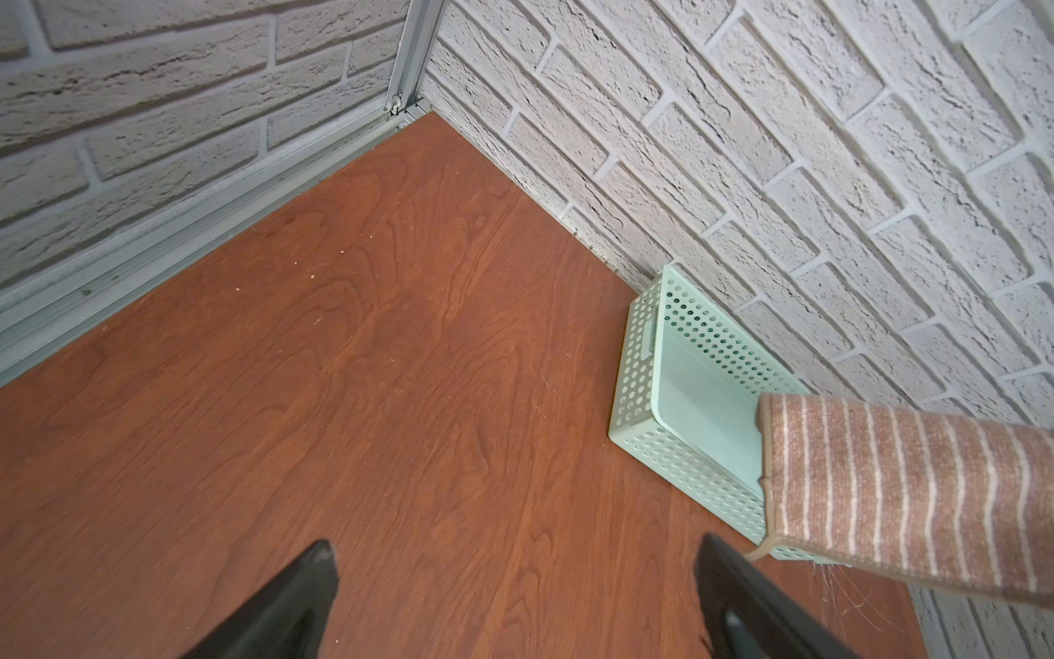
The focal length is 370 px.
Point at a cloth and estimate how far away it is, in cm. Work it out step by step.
Location: (917, 495)
Edge pixels: (894, 577), (920, 412)
Size in the image = √((920 − 894)² + (577 − 412)²) = 167 px
Real size ≈ 12.3 cm
Depth = focal length × real size ÷ size in the image = 370 × 12.3 ÷ 167 = 27.3 cm
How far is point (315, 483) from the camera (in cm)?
26.4
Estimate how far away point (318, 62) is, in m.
0.369
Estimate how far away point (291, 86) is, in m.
0.356
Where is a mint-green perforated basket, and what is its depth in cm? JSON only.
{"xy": [697, 372], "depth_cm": 57.4}
